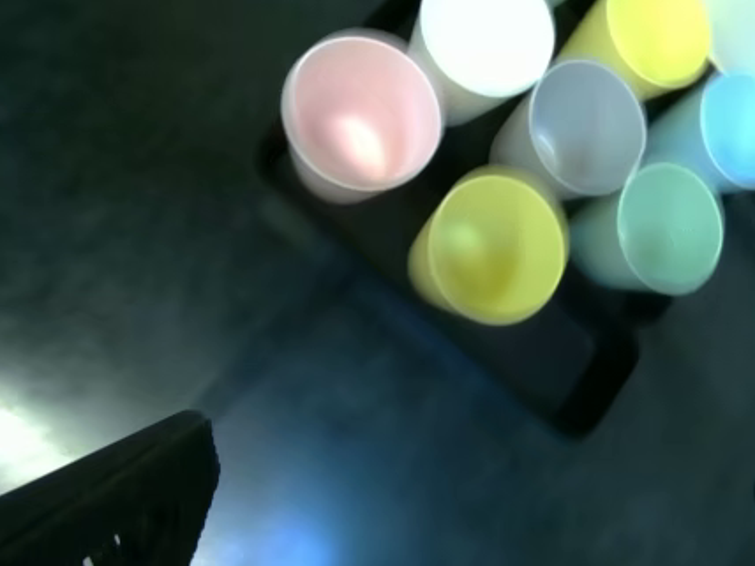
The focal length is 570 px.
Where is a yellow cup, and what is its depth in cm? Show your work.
Position in the image: (487, 265)
Edge pixels: (454, 311), (537, 187)
Size in pixels = √((537 − 454)² + (311 − 187)²) = 149 px
Actual size ≈ 8.1 cm
Depth = focal length × actual size ÷ size in pixels = 570 × 8.1 ÷ 149 = 31.0 cm
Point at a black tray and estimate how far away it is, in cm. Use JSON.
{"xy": [565, 353], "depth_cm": 40.3}
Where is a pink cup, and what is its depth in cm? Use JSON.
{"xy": [360, 111], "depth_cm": 30.0}
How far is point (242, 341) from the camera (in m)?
0.327
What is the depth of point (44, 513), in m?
0.064
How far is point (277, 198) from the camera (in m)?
0.342
